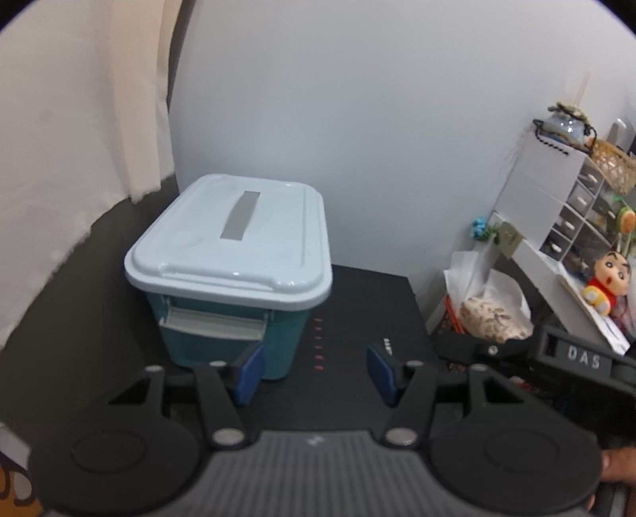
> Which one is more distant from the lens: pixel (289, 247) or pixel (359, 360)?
Pixel (359, 360)
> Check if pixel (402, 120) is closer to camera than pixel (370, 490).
No
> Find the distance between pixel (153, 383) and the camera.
Approximately 8.0 centimeters
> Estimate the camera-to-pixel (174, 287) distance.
Approximately 22.9 centimeters
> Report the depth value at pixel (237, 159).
Approximately 45.9 centimeters
